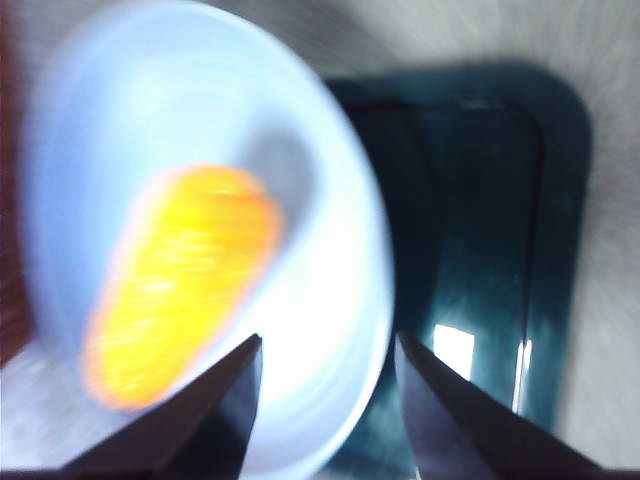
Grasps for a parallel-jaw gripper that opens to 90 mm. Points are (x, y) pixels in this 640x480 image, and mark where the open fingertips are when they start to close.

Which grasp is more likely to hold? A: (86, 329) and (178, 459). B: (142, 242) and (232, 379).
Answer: B

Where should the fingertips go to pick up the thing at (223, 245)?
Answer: [[142, 215], [269, 352]]

